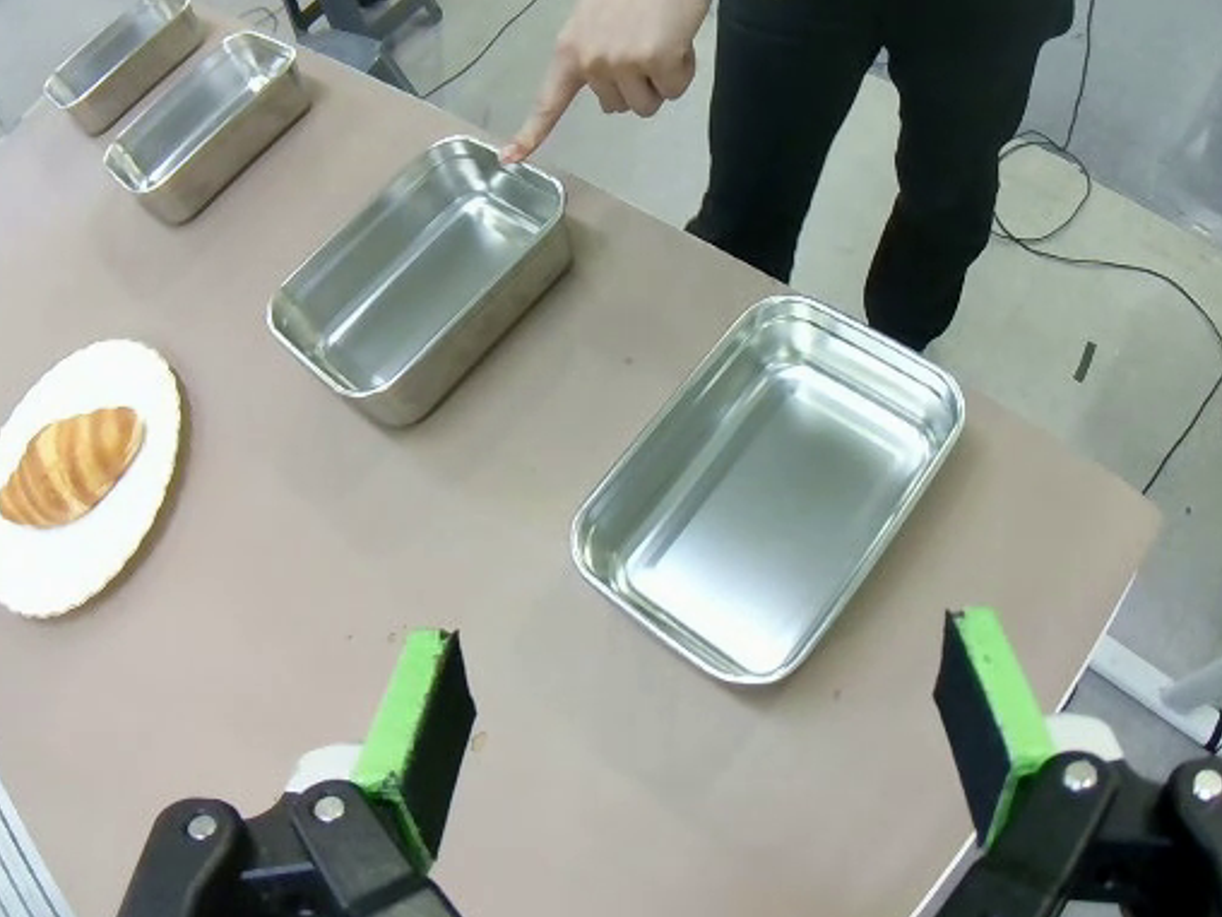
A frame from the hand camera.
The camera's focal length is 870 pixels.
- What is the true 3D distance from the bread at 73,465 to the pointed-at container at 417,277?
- roughly 27.9 centimetres
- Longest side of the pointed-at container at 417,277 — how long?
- roughly 19.1 centimetres
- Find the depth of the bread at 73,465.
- roughly 50.2 centimetres
